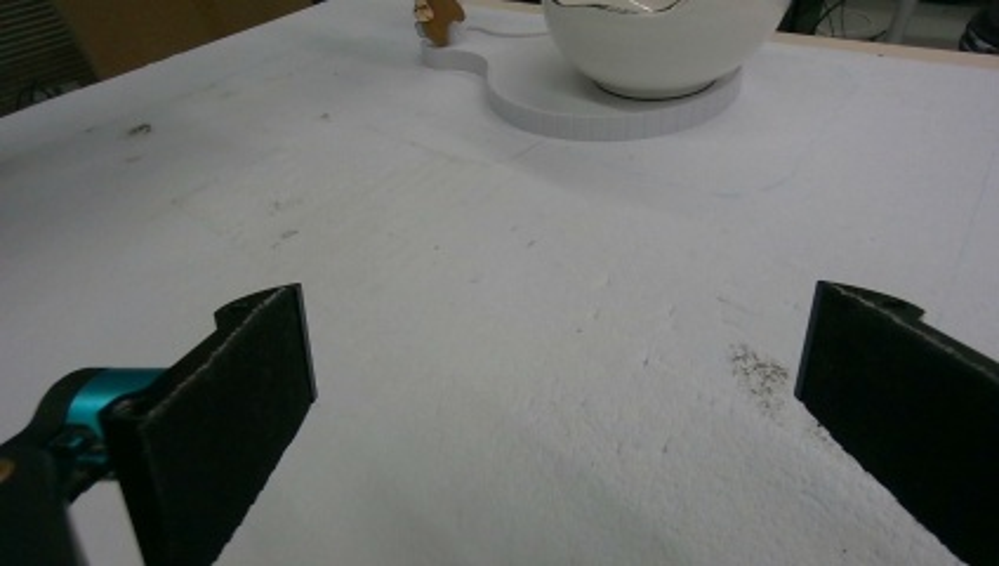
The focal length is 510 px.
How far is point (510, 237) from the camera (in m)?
0.240
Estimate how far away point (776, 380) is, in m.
0.166
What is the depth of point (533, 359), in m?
0.185
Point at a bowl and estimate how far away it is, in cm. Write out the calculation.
Pixel: (653, 48)
Endpoints: (559, 49), (757, 49)
Apparent size = 757 − 559 = 198 px
Physical size ≈ 10.5 cm
Distance = focal length × physical size ÷ apparent size = 510 × 10.5 ÷ 198 = 27.0 cm
